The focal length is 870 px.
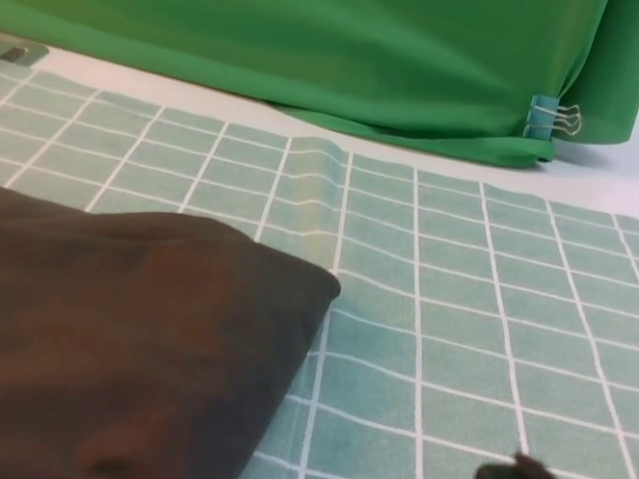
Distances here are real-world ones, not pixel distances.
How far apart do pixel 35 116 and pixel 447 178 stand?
0.289 m

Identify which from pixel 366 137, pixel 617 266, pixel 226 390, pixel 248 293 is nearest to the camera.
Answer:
pixel 226 390

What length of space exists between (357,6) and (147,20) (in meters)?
0.161

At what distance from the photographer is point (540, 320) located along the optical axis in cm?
49.1

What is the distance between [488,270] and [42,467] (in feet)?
1.047

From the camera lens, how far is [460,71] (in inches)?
26.23

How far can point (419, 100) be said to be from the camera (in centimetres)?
67.9

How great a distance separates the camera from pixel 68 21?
69.0cm

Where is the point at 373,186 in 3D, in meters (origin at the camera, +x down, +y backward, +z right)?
(-0.036, -0.599, 0.036)

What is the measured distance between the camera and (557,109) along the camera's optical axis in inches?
26.59

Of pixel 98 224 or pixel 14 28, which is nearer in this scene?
pixel 98 224

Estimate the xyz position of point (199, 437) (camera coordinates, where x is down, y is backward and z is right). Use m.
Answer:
(0.072, -0.314, -0.044)

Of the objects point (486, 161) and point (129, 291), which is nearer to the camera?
point (129, 291)

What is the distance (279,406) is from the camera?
14.99 inches

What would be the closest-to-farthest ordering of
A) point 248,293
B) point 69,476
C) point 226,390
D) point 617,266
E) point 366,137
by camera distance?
point 69,476 < point 226,390 < point 248,293 < point 617,266 < point 366,137

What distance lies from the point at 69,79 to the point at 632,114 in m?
0.433

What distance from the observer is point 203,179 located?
0.553m

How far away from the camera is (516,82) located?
0.667 metres

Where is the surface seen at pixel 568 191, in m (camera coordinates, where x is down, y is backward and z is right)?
(-0.035, -0.667, 0.185)

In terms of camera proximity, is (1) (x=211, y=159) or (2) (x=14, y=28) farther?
(2) (x=14, y=28)

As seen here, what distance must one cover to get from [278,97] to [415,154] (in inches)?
4.60

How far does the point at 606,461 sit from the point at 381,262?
6.73 inches

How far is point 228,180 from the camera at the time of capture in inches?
22.05
